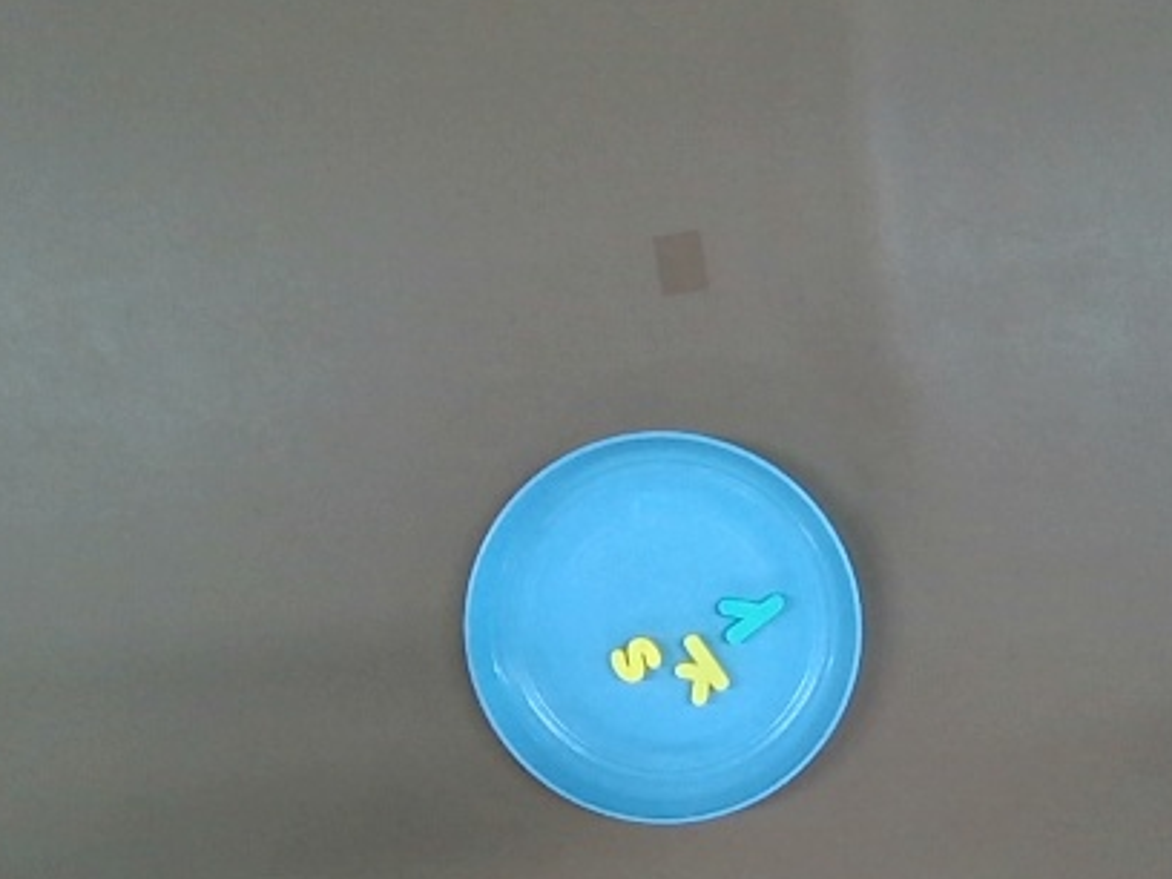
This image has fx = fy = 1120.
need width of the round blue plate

7.8 inches.

